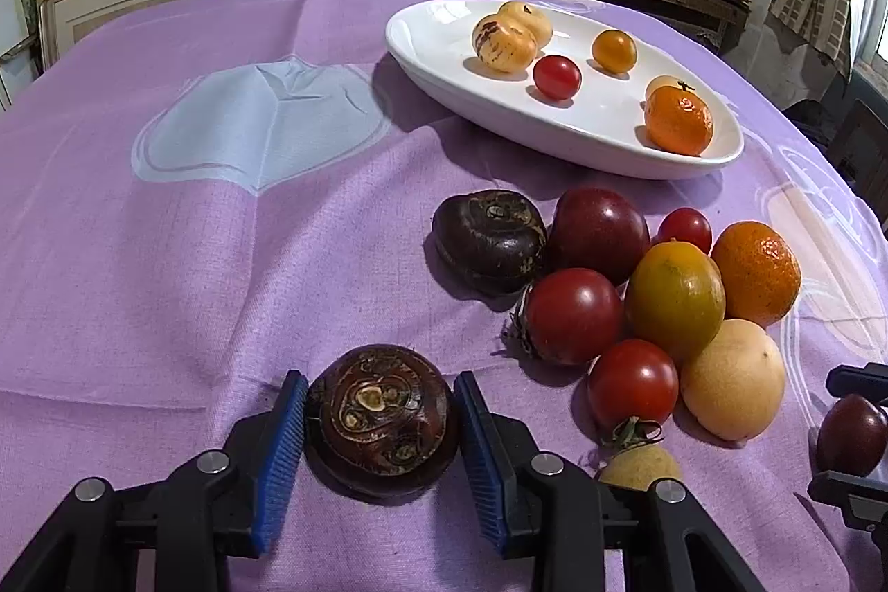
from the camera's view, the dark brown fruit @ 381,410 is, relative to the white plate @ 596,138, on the left.
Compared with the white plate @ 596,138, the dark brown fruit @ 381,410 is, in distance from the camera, closer.
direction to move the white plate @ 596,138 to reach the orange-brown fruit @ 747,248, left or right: right
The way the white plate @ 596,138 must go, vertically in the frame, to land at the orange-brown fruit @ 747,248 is down.
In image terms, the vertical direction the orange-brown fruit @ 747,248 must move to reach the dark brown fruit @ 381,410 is down.
